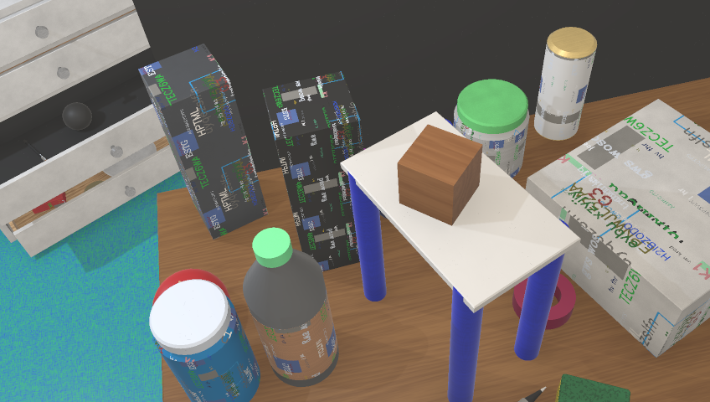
The depth of the can at <564, 82> is 76.7 centimetres.
The jar at <204, 342> has a depth from the camera of 55.2 centimetres.
From where the picture was taken, the block at <439, 173> is about 50.3 centimetres away.
From the lens, the box at <639, 222> is about 64.6 centimetres away.
Seen from the camera, point <694, 259> lies at a depth of 61.5 centimetres.
